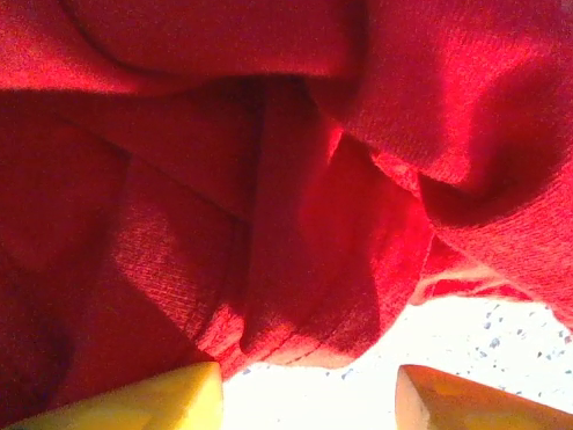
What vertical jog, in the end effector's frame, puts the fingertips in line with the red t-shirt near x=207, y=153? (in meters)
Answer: up 0.048m
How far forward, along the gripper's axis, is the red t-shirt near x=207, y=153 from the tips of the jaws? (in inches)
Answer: 0.3in
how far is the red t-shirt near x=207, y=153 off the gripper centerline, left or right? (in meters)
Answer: left 0.018m
